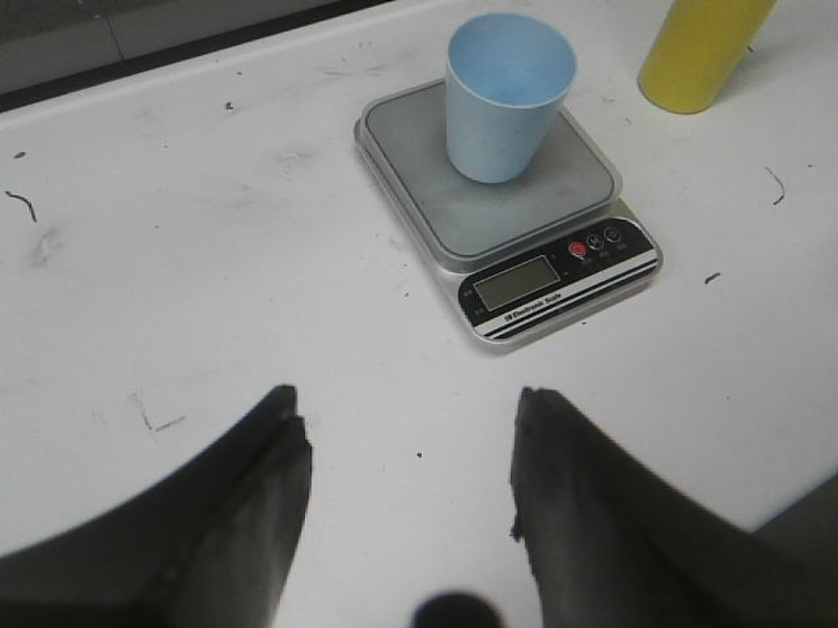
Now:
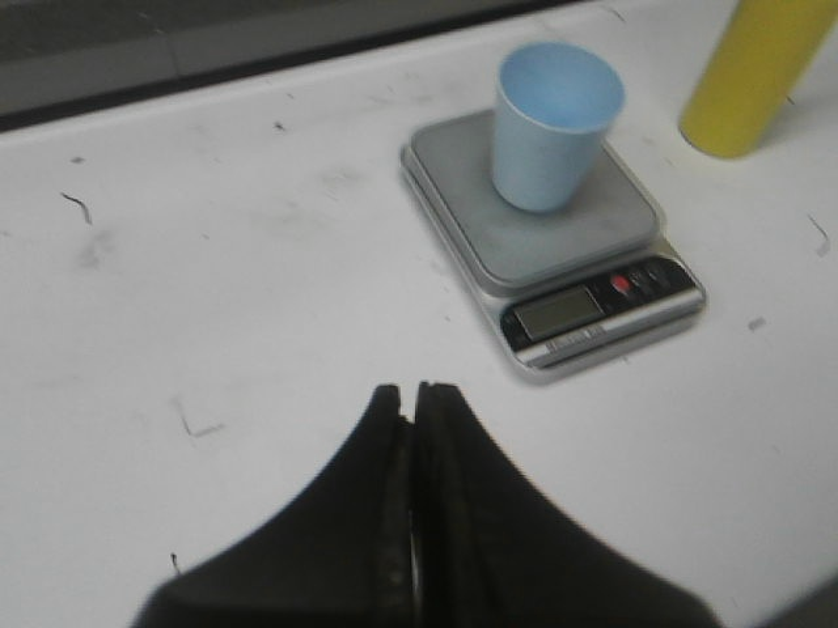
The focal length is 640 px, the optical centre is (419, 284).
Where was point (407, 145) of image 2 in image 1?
[361, 121]
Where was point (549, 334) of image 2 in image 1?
[507, 305]
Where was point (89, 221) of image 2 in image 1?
[35, 219]
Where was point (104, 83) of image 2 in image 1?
[44, 71]
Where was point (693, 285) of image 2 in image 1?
[649, 245]
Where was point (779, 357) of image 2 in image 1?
[738, 314]
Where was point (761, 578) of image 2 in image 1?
hidden
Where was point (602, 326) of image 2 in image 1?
[560, 293]
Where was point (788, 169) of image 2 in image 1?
[748, 121]
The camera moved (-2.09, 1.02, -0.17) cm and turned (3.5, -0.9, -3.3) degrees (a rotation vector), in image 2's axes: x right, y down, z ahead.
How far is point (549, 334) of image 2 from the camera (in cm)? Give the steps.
Same point in image 1: (507, 305)
Lens distortion: small
Corrected for the turn = (507, 305) rotated by (-3.5, 0.9, 3.3) degrees = (515, 350)
Parallax in x = 515 - 549 = -34 px
Pixels from centre = 515 - 419 = 96 px
Depth = (focal length * move right - pixels from centre * move ahead) / parallax = (640 * (-2.09) - 96 * (-0.17)) / (-34) = (-1337.6 - (-16.32)) / (-34) = -1321.28 / (-34) = 38.9 cm
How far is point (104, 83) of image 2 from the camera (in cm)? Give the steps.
Same point in image 1: (44, 71)
Lens distortion: small
Corrected for the turn = (44, 71) rotated by (-3.5, 0.9, 3.3) degrees = (76, 95)
Parallax in x = 76 - 104 = -28 px
Pixels from centre = 76 - 419 = -343 px
Depth = (focal length * move right - pixels from centre * move ahead) / parallax = (640 * (-2.09) - (-343) * (-0.17)) / (-28) = (-1337.6 - 58.31) / (-28) = -1395.91 / (-28) = 49.9 cm
